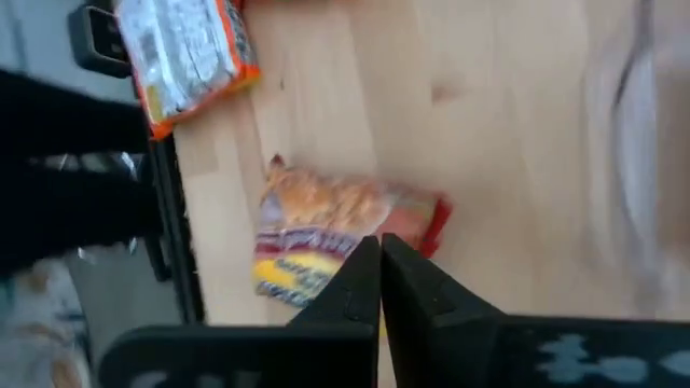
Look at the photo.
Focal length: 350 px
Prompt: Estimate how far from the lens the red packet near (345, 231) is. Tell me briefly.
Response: The z-distance from the camera to the red packet near (345, 231) is 9.0 in.

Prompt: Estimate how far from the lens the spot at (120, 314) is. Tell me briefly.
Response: The z-distance from the camera to the spot at (120, 314) is 65.1 in.

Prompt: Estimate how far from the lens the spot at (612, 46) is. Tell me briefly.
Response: The z-distance from the camera to the spot at (612, 46) is 7.7 in.

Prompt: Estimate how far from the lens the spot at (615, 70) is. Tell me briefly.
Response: The z-distance from the camera to the spot at (615, 70) is 7.7 in.

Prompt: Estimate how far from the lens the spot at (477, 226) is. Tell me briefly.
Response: The z-distance from the camera to the spot at (477, 226) is 9.0 in.

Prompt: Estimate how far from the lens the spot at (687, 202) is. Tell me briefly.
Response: The z-distance from the camera to the spot at (687, 202) is 7.4 in.

